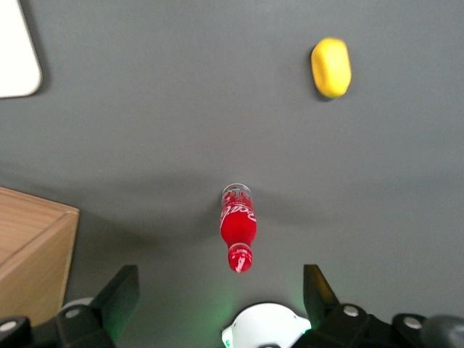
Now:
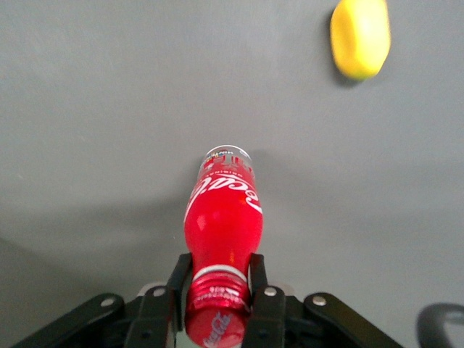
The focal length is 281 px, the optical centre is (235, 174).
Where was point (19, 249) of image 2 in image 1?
[101, 218]
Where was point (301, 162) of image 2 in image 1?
[292, 155]
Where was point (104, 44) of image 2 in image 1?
[154, 80]
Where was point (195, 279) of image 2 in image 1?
moved
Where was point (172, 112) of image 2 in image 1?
[201, 124]
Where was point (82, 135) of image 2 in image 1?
[140, 142]
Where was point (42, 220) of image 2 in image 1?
[115, 199]
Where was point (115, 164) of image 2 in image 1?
[163, 160]
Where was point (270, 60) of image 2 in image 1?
[268, 85]
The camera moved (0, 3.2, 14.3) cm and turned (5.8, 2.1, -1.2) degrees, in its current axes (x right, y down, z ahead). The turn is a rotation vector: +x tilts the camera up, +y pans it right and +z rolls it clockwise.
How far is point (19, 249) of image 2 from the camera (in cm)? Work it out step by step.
In image 1: (101, 218)
Lens distortion: small
With the camera's turn undone = (101, 218) rotated by (-5.8, -2.1, 1.2) degrees = (84, 246)
Shift in x = 84 - 19 = 65 px
Pixels from centre = 84 - 235 = -151 px
Depth = (focal length * move right - pixels from centre * move ahead) / shift = (281 * 0 - (-151) * 14.3) / 65 = (0 - (-2159.3)) / 65 = 2159.3 / 65 = 33.2 cm
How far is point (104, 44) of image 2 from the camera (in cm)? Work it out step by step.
In image 1: (154, 80)
Lens distortion: small
With the camera's turn undone = (154, 80) rotated by (-5.8, -2.1, 1.2) degrees = (147, 108)
Shift in y = 108 - 44 = 64 px
Pixels from centre = 108 - 174 = -66 px
Depth = (focal length * move down - pixels from centre * move ahead) / shift = (281 * 3.2 - (-66) * 14.3) / 64 = (899.2 - (-943.8)) / 64 = 1843 / 64 = 28.8 cm
